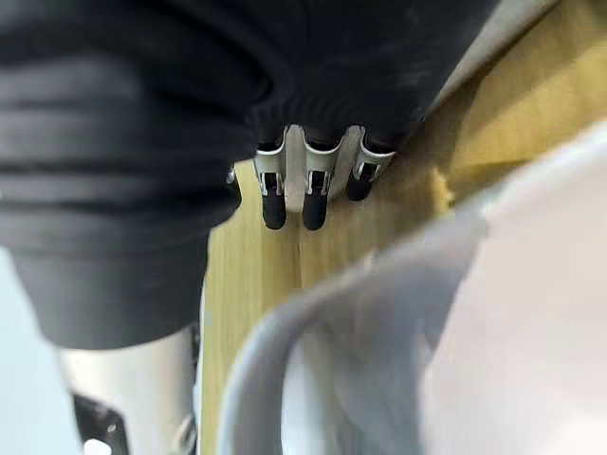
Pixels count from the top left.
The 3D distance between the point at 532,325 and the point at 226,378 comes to 18cm.
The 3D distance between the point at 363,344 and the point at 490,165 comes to 9cm.
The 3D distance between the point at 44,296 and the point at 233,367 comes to 17cm.
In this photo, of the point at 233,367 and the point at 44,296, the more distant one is the point at 233,367.
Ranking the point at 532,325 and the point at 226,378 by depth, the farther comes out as the point at 226,378.
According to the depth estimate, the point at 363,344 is 13cm from the camera.
